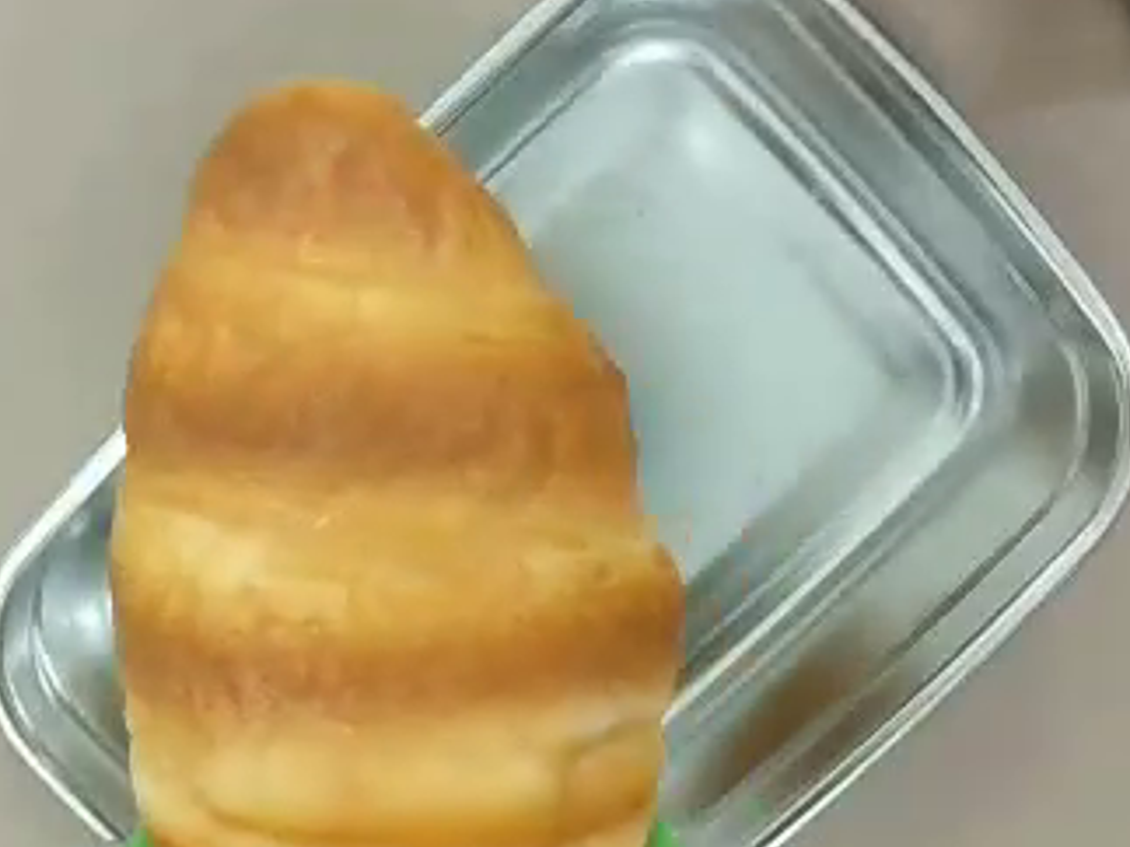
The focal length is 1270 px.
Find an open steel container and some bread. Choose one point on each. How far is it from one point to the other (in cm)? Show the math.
Open steel container: at (827, 285), depth ≈ 23.8 cm
Bread: at (390, 589), depth ≈ 9.7 cm
Difference in the image plane ≈ 9.1 cm
Depth difference = 23.8 - 9.7 = 14.1 cm
Distance = √(difference in the image plane² + depth difference²) = √(9.1² + 14.1²) = 16.8 cm
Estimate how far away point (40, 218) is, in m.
0.25
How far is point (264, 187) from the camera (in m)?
0.10
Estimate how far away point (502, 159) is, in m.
0.24
